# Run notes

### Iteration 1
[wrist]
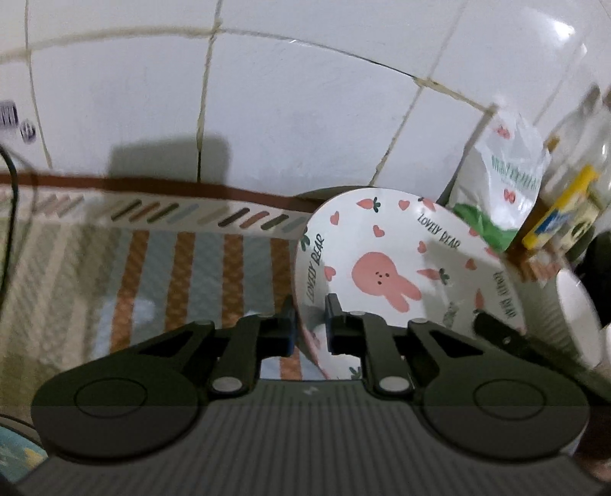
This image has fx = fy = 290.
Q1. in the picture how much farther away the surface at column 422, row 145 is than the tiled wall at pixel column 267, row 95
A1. 50 mm farther.

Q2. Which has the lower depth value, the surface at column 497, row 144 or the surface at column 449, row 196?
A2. The surface at column 497, row 144 is the nearer one.

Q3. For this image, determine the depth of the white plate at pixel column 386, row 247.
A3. Approximately 228 mm.

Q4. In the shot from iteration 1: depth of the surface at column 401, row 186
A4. The surface at column 401, row 186 sits about 263 mm away.

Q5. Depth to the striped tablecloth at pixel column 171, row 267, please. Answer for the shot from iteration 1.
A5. The striped tablecloth at pixel column 171, row 267 sits about 166 mm away.


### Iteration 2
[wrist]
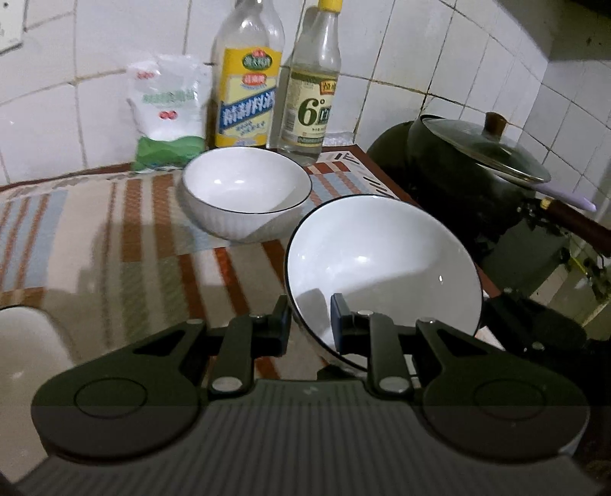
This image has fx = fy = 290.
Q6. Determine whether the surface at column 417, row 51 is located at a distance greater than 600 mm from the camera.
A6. Nope

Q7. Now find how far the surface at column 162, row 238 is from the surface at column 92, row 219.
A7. ~95 mm

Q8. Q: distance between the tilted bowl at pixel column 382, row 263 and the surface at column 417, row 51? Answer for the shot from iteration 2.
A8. Roughly 442 mm.

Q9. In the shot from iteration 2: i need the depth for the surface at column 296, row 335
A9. Looks like 209 mm.

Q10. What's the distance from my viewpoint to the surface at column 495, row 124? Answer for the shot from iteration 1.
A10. 200 mm from the camera.

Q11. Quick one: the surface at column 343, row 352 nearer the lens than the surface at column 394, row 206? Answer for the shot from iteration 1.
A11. Yep

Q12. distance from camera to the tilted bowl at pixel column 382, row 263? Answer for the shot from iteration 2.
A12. About 204 mm from the camera.

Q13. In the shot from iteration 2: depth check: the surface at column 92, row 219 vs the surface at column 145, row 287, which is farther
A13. The surface at column 92, row 219 is further away.

